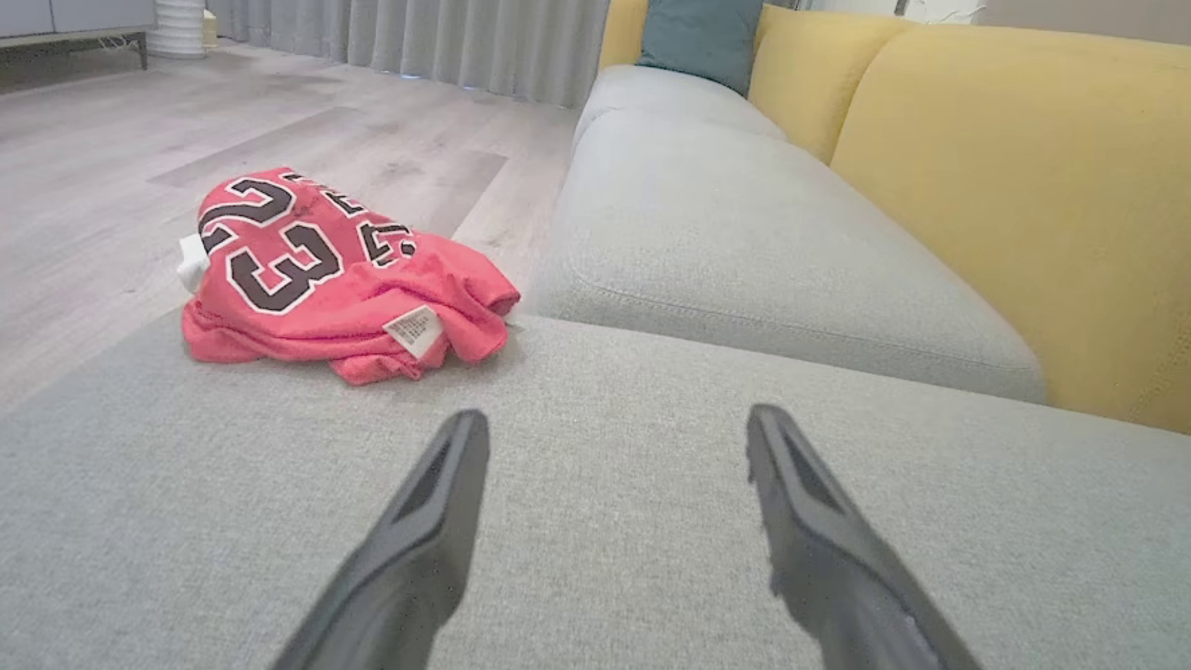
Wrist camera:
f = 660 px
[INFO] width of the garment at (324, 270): 17 centimetres.
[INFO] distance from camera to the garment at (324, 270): 40 centimetres.
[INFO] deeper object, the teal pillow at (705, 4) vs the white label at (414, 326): The teal pillow.
